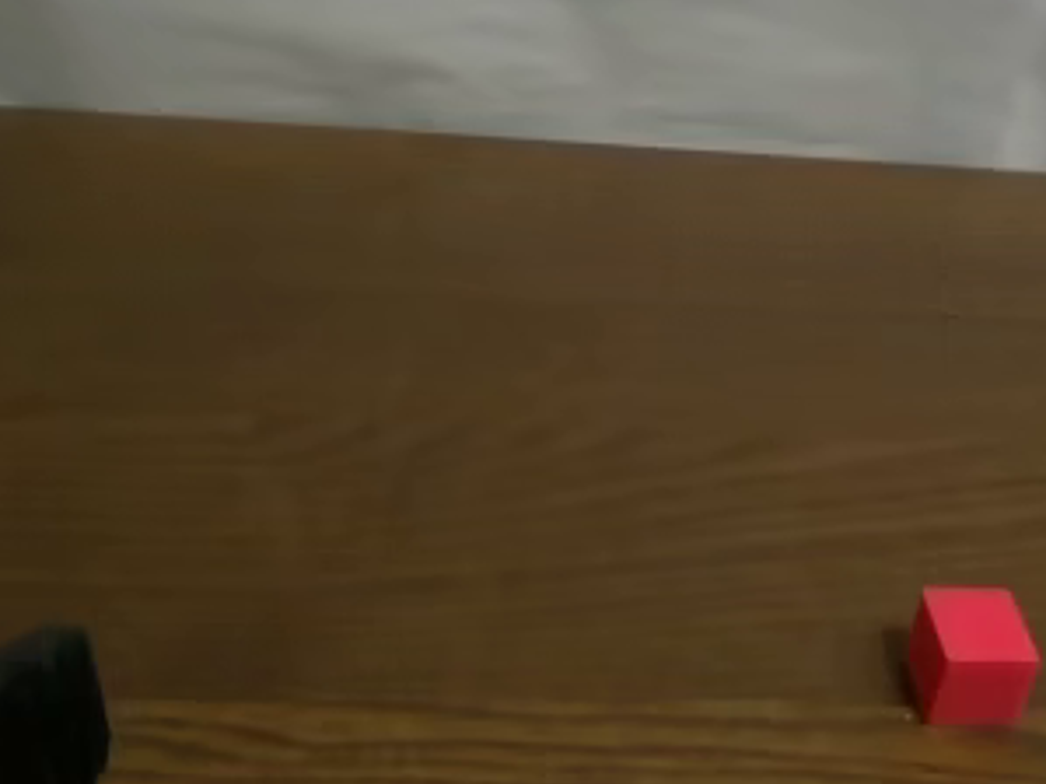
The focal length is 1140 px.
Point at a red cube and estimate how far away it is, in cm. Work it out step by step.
Pixel: (974, 652)
Edges: (974, 589), (974, 722)
Size in pixels = 722 − 589 = 133 px
Actual size ≈ 3.6 cm
Distance = focal length × actual size / size in pixels = 1140 × 3.6 / 133 = 30.9 cm
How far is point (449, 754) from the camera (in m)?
0.29
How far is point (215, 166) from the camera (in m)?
0.57
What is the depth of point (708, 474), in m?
0.40
